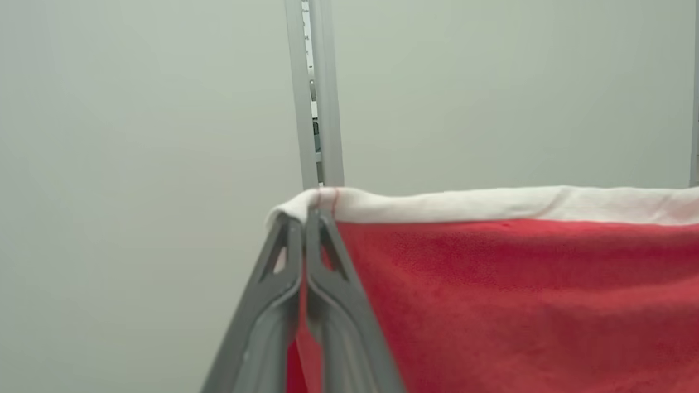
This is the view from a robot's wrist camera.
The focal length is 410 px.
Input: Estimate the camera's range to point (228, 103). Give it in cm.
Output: 63.8 cm
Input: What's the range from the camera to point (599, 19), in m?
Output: 0.985 m
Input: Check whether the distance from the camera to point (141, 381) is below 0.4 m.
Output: no
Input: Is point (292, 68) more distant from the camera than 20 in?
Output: yes
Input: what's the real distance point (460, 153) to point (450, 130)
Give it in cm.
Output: 5.2 cm
